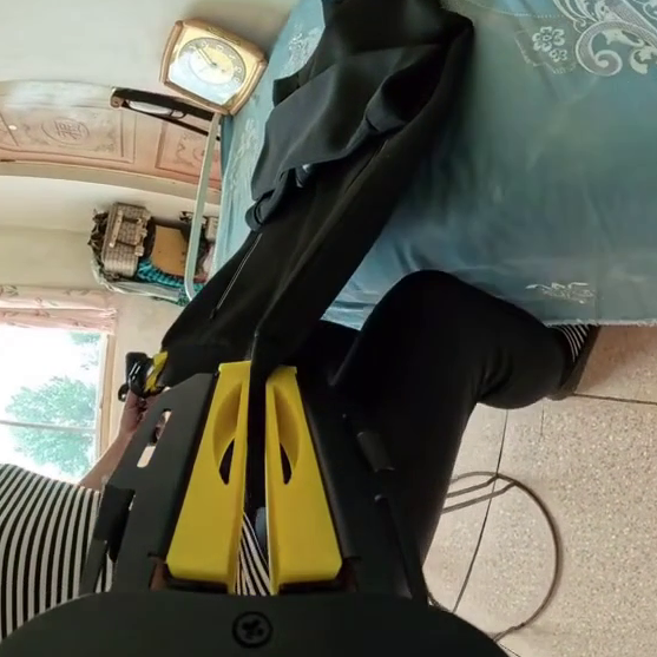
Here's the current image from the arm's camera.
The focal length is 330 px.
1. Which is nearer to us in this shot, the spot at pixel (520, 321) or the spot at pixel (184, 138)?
the spot at pixel (520, 321)
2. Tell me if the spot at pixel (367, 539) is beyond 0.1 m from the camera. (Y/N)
N
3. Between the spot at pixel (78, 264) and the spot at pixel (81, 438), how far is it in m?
1.9 m
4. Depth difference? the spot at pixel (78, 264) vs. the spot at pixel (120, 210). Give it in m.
0.4 m
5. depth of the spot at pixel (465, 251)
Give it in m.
0.4 m
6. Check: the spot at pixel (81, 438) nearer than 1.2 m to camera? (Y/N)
N
